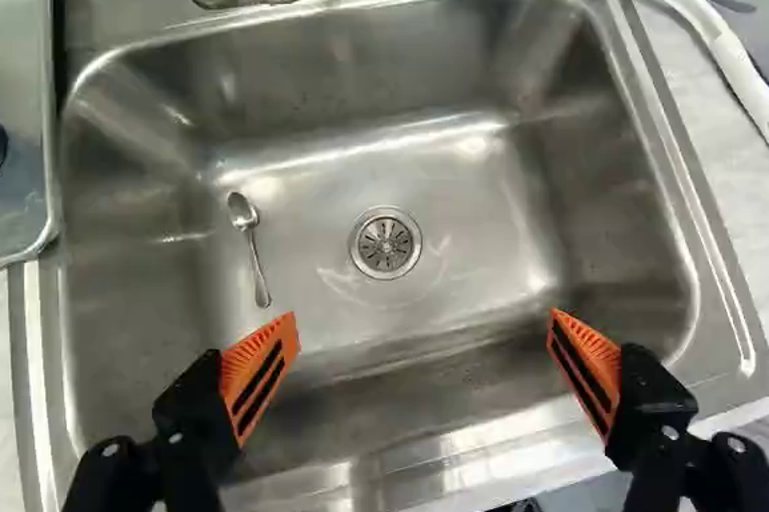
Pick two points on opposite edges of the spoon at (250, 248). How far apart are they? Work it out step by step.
Actual size ≈ 17.5 cm
Endpoints: (240, 193), (261, 307)
Size in the image = √((261 − 240)² + (307 − 193)²) = 116 px
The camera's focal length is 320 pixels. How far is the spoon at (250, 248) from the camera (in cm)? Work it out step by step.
Distance = focal length × actual size ÷ size in the image = 320 × 17.5 ÷ 116 = 48.3 cm
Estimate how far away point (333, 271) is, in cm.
49.2
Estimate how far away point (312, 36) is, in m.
0.340
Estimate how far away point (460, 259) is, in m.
0.502
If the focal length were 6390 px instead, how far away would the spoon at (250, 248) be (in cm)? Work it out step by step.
Distance = focal length × actual size ÷ size in the image = 6390 × 17.5 ÷ 116 = 964.0 cm
